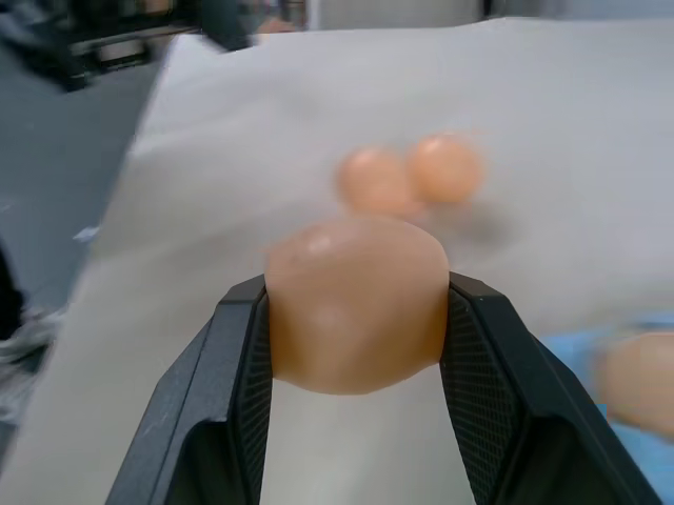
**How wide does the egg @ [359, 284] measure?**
About 3.5 cm, judging by the image.

